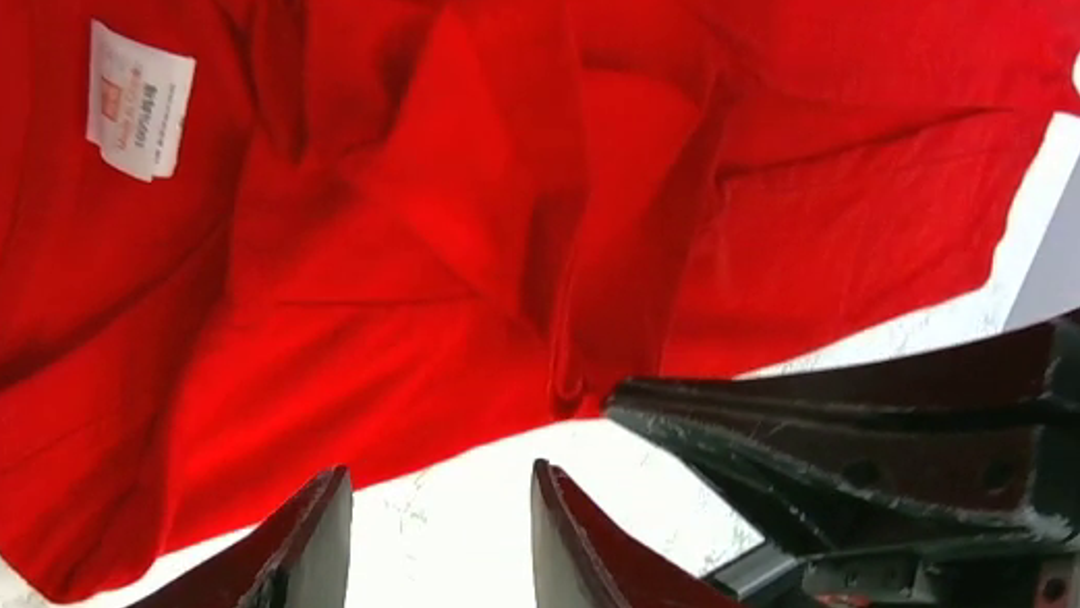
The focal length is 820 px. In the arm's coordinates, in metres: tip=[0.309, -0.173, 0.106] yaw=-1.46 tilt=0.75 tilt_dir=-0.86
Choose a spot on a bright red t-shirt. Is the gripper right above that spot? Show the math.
Bright red t-shirt: at (392, 194)
Spot straight below the gripper: (246, 340)
Gap right in the picture ≈ 0.044 m
Gap up in the picture ≈ 0.030 m
Picture right, in the arm's axes = (cos(yaw), sin(yaw)) = (cos(-1.46), sin(-1.46)) = (0.111, -0.994)
Picture up, in the arm's axes = (-sin(yaw), cos(yaw)) = (0.994, 0.111)
Move = gap right · picture right + gap up · picture up = 0.044 · (0.111, -0.994) + 0.030 · (0.994, 0.111) = (0.035, -0.040) m
Target = tip + move = (0.309, -0.173) + (0.035, -0.040) = (0.344, -0.213) m
Distance to move = √(0.035² + (-0.040)²) = 0.053 m
Lined up (within 0.02 m)? 0.053 ≥ 0.02, so no
